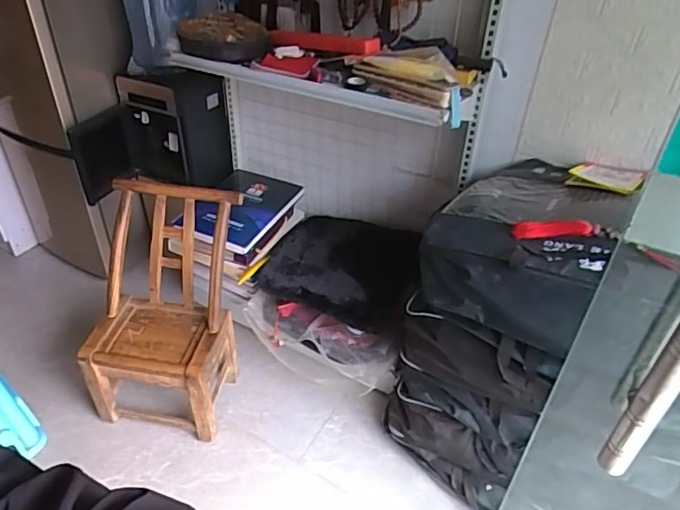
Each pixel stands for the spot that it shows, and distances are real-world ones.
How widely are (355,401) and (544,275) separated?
0.875 m

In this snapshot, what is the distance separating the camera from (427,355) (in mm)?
1462

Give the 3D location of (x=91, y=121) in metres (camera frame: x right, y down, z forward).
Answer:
(-0.959, -0.514, 1.945)

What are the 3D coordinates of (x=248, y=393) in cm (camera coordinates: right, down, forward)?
(-32.3, 48.7, 183.7)

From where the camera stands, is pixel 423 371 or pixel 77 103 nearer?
pixel 423 371

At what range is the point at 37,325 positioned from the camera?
6.482 feet

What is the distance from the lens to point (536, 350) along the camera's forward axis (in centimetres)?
123.3

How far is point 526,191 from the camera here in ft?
4.596

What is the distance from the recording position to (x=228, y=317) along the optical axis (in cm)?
163.6

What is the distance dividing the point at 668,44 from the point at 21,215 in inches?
91.87

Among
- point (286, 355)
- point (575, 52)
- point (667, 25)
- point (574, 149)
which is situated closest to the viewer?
point (667, 25)

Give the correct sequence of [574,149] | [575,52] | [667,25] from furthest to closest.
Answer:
[574,149]
[575,52]
[667,25]

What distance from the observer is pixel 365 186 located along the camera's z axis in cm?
195.5

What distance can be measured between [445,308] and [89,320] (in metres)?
1.355

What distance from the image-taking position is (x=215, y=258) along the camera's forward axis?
158.5cm

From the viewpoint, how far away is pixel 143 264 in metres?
2.282

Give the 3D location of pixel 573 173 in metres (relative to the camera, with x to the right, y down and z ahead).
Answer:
(0.566, -0.200, 1.391)

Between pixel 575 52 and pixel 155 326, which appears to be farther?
pixel 155 326

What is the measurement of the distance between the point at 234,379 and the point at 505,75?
49.82 inches

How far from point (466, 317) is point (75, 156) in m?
1.481

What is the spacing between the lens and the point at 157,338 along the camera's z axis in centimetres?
158.8

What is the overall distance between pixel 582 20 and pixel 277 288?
1.090m

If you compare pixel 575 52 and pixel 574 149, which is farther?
pixel 574 149
